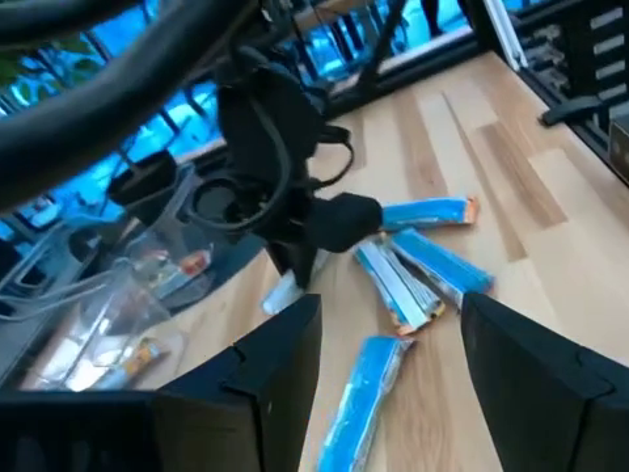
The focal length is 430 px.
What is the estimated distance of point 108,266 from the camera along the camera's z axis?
2.350 feet

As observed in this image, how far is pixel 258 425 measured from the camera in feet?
0.20

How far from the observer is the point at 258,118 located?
27.2 cm

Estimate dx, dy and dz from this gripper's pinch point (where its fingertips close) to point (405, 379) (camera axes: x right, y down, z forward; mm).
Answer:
(46, 85, 197)

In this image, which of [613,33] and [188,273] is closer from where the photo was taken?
[188,273]

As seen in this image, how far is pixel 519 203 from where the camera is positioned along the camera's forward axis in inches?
15.04

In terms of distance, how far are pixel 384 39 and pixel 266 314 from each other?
1.585ft

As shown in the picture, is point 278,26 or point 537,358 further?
point 278,26

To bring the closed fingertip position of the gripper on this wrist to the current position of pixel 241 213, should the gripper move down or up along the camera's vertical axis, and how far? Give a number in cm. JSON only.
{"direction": "up", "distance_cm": 3.8}

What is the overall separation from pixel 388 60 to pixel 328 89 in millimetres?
124

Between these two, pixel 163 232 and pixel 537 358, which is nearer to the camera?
pixel 537 358

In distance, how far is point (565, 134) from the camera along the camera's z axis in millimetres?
425

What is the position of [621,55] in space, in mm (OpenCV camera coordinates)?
(499, -294, 642)

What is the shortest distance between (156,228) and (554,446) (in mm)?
457

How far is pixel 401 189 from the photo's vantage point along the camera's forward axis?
0.49m

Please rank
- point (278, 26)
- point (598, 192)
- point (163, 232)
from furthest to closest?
1. point (163, 232)
2. point (598, 192)
3. point (278, 26)

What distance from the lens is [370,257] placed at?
1.305 ft

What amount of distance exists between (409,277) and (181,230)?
27.6 cm

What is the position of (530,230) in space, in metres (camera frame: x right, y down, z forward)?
(0.187, -0.005, 0.351)

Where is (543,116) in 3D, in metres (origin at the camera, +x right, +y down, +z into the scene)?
(0.259, -0.136, 0.458)

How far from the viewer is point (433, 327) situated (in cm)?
32.8

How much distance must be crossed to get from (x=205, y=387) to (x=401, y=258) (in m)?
0.34

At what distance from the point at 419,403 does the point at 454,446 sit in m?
0.04

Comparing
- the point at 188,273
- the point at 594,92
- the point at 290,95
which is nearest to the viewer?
the point at 290,95

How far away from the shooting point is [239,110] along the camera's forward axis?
271 millimetres

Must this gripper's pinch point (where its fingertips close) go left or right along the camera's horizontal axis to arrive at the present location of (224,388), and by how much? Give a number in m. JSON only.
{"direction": "left", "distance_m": 0.033}

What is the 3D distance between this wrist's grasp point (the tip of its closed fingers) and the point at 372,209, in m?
0.24
